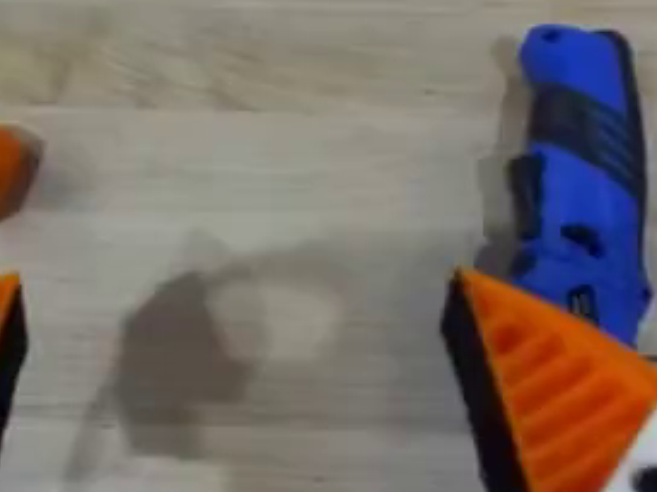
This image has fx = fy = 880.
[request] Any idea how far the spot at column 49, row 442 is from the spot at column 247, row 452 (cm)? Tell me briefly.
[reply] Looks like 8.4 cm.
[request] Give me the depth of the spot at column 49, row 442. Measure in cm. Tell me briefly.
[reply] Depth: 36.4 cm.
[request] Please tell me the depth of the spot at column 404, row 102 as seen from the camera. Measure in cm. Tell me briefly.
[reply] Looks like 39.5 cm.
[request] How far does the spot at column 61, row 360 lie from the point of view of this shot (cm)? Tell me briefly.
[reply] That's 36.8 cm.
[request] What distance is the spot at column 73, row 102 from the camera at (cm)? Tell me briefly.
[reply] Looks like 37.9 cm.
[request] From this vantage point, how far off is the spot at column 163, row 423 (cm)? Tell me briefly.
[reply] 37.0 cm, roughly.
